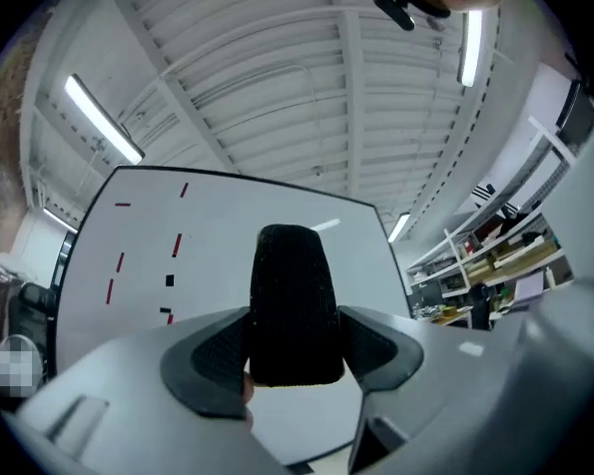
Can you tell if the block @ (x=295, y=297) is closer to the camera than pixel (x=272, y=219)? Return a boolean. True
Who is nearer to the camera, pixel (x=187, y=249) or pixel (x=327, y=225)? Pixel (x=187, y=249).
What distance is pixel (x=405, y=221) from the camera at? About 97.5 in.
